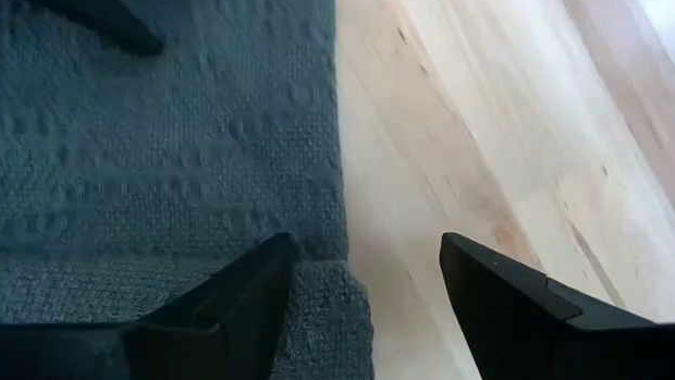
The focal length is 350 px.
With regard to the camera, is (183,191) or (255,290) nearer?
(255,290)

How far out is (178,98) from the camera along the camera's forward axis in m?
0.127

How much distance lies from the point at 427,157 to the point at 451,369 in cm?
7.2

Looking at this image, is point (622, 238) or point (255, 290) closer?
point (255, 290)

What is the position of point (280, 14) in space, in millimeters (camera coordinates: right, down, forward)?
(-21, -65, 130)

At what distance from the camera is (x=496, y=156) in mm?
125

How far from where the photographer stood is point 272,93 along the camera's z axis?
0.421 feet

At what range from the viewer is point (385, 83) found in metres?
0.123

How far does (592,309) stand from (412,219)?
63 mm

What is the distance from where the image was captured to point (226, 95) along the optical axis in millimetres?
128

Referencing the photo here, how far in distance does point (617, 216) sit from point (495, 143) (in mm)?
53

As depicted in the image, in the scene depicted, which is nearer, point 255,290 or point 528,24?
point 255,290

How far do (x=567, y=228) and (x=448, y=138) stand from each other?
54 millimetres

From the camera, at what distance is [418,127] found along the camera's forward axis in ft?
0.403

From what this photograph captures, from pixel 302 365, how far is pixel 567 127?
126mm

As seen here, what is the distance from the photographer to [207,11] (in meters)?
0.127

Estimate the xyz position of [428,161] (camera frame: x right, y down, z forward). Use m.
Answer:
(0.032, -0.010, 0.122)

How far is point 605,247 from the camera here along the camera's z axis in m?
0.126

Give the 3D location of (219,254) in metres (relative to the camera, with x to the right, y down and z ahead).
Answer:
(-0.041, 0.022, 0.121)

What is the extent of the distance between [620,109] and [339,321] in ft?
0.427

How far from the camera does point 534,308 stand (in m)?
0.064
